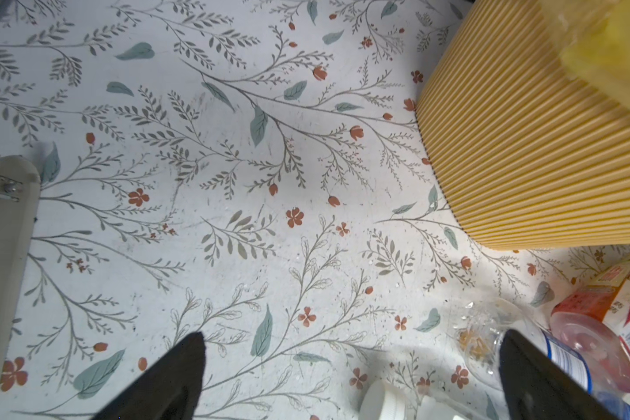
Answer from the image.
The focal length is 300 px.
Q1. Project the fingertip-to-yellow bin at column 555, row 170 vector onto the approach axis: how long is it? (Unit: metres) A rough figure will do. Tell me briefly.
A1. I'd say 0.11 m.

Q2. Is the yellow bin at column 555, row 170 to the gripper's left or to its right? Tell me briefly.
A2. Right, as far as I can tell.

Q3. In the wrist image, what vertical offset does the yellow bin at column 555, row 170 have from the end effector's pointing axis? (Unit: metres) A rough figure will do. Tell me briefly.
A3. 0.01 m up in the wrist view.

